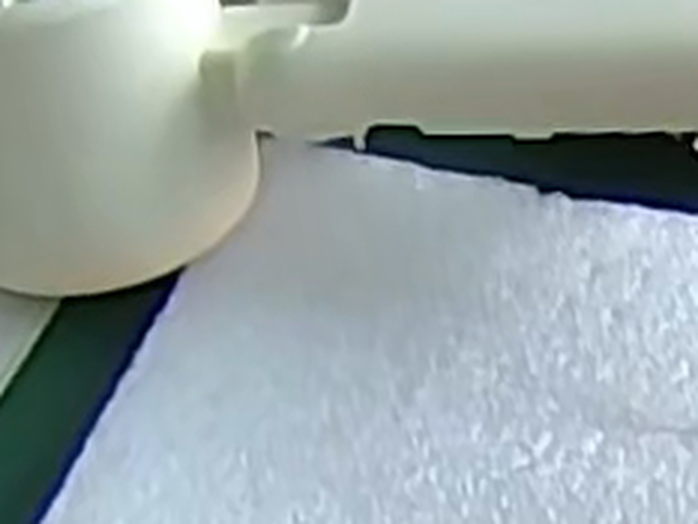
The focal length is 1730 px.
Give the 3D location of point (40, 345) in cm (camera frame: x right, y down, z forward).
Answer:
(-5.1, 1.4, 29.4)

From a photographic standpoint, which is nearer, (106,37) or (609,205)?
(106,37)

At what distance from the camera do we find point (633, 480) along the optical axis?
264mm

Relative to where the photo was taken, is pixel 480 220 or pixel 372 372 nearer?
pixel 372 372

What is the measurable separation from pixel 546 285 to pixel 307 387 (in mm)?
48

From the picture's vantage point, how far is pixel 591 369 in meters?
0.28

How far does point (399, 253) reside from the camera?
30.4cm

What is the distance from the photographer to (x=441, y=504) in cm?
26.1

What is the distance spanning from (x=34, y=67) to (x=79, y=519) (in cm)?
7.1

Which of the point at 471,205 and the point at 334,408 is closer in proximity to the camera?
the point at 334,408

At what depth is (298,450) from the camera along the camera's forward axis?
0.27 m

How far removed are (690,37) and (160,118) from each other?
86 mm

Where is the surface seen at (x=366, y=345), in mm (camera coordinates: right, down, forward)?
(3, 14, 284)

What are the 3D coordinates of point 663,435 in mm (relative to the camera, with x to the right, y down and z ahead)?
(50, 27, 271)

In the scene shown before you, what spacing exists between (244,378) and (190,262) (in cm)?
2.9

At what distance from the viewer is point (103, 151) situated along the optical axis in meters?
0.28

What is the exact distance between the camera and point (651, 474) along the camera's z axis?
0.869 ft

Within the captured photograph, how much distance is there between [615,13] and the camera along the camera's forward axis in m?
0.28

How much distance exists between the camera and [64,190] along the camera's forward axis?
28.9 centimetres

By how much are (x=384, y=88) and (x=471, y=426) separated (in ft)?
0.18
